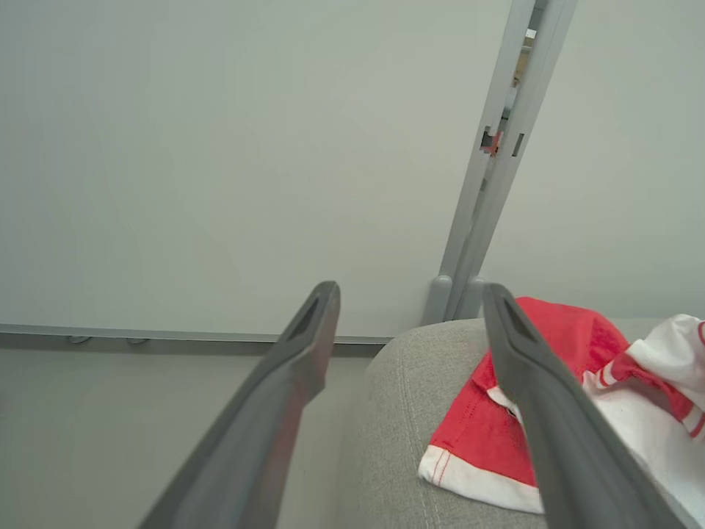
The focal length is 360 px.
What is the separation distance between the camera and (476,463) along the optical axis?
0.233 meters

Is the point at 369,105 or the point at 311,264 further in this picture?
the point at 311,264

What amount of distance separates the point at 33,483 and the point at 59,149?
1.498ft

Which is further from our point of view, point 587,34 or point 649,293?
point 649,293

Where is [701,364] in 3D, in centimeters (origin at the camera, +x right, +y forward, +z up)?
(21.0, 18.8, -6.1)

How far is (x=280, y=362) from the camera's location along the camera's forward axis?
0.083 metres

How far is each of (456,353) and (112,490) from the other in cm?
52.3

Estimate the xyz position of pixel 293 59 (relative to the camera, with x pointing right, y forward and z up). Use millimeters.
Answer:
(-74, 459, 257)

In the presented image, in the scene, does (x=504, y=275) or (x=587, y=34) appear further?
(x=504, y=275)

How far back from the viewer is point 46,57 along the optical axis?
44.8 centimetres

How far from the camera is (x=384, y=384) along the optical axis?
34.0cm

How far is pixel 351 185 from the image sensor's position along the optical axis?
1.802ft

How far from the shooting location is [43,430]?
1.926 feet

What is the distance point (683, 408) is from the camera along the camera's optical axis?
0.190 m

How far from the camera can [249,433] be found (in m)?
0.067

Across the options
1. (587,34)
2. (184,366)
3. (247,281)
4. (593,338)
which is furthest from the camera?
(184,366)

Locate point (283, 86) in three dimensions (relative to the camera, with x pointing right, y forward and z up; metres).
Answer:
(-0.088, 0.475, 0.230)

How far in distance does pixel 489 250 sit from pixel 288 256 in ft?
1.144

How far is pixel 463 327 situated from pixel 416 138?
0.950 ft

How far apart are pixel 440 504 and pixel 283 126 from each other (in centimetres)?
46.6

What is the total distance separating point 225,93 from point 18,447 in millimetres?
595

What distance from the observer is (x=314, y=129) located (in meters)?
0.505

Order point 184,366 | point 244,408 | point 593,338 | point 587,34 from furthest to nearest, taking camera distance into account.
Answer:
point 184,366
point 587,34
point 593,338
point 244,408
